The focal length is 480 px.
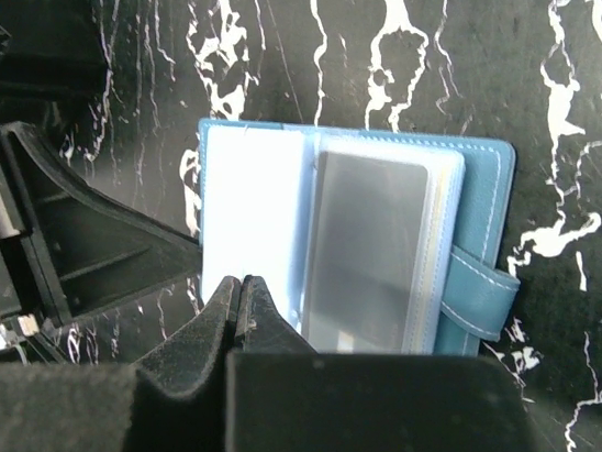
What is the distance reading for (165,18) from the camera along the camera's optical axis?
0.283m

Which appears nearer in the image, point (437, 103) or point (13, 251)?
point (437, 103)

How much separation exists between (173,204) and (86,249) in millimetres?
75

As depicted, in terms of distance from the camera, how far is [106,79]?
1.125ft

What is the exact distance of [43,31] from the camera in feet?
1.027

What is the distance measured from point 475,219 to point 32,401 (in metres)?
0.150

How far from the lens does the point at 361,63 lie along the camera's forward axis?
19.2cm

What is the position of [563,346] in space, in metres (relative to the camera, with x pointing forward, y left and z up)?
(0.153, -0.081, -0.038)

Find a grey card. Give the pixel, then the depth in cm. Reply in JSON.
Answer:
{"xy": [371, 246], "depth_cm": 17.9}

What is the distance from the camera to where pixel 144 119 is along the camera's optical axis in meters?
0.311

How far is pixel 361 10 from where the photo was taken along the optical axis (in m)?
0.190

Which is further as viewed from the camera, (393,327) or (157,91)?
(157,91)

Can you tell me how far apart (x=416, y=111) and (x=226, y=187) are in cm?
9.8

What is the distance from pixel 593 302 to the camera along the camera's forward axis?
146mm

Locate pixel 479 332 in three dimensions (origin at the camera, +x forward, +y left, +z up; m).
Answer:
(0.159, -0.058, -0.035)

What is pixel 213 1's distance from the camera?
0.823 feet

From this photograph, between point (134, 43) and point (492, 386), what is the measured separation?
331mm

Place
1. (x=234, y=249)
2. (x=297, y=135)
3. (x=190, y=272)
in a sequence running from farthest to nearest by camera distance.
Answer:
(x=190, y=272)
(x=234, y=249)
(x=297, y=135)
